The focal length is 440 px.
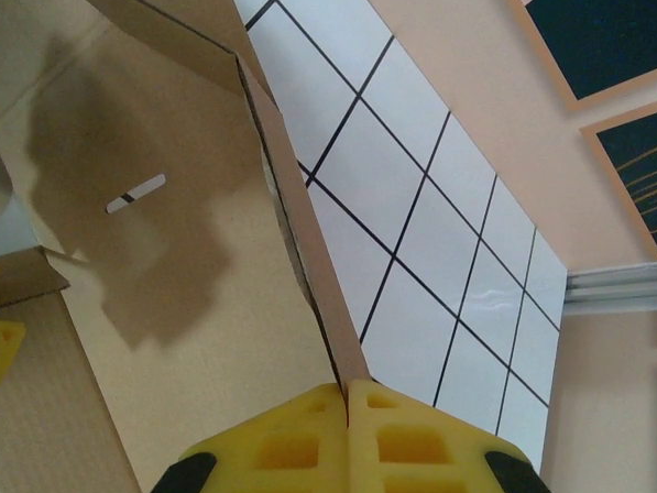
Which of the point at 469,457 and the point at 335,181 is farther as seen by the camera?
the point at 335,181

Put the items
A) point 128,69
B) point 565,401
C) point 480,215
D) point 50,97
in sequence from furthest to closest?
1. point 565,401
2. point 480,215
3. point 50,97
4. point 128,69

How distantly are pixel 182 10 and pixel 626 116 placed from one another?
0.41 m

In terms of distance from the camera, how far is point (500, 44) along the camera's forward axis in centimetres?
38.9

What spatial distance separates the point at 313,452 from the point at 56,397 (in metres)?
0.18

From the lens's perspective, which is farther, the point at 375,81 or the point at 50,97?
the point at 375,81

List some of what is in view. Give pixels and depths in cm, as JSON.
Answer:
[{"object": "paper box", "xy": [151, 263], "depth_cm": 17.3}]

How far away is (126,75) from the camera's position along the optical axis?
162 mm

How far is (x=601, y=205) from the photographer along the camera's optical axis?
484 millimetres

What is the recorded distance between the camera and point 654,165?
422mm

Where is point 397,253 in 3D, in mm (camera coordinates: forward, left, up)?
(371, -59, -6)

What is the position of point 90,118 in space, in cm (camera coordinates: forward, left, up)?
(17.5, 9.5, 5.1)

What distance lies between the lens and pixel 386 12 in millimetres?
406

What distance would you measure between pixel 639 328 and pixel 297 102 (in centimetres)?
49.2

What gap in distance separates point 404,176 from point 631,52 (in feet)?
0.69

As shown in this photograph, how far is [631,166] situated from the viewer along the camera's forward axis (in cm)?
43.2

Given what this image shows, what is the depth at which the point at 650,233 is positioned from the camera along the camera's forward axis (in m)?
0.49

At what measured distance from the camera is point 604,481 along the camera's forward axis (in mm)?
446
